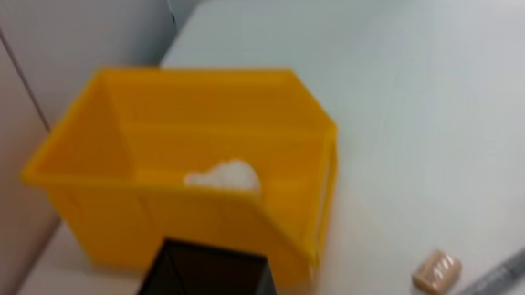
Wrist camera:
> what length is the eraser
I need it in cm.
3.5 cm
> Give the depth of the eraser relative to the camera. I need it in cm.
40.8 cm
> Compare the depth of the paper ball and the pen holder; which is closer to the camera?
The pen holder
